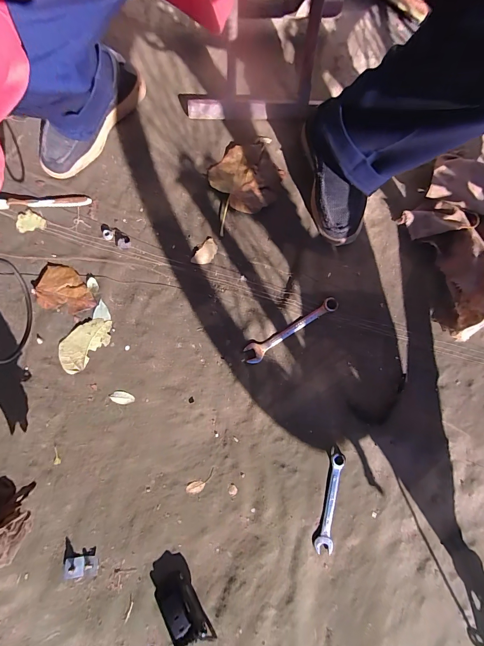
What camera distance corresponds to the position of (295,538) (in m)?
0.49

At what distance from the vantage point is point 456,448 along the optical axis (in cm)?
51.5

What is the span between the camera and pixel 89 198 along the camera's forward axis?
2.034ft

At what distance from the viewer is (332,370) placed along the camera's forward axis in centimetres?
54.9

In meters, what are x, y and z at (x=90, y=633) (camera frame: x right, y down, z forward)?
(-0.225, 0.461, 0.459)

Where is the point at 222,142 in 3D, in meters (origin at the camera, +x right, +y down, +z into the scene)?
(-0.040, -0.373, 0.641)

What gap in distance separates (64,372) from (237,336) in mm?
310

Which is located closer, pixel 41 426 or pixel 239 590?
pixel 239 590

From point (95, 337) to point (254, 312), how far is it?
0.29m

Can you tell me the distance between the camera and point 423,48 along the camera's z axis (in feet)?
1.15

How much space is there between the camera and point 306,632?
1.495 ft

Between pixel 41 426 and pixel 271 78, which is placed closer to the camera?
pixel 41 426

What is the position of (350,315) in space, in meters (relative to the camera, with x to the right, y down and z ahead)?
(0.200, -0.014, 0.569)

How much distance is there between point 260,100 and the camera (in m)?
0.64

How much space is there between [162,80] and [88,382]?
2.122 feet

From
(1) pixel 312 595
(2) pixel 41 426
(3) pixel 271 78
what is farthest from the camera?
(3) pixel 271 78

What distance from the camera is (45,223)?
60.6 centimetres

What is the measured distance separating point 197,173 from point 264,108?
0.633 feet

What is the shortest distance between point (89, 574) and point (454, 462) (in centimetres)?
60.8

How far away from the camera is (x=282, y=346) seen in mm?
561

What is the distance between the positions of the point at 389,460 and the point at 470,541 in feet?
0.53

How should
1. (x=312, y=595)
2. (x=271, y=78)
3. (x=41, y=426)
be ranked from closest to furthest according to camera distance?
(x=312, y=595), (x=41, y=426), (x=271, y=78)

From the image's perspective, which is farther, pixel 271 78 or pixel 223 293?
pixel 271 78
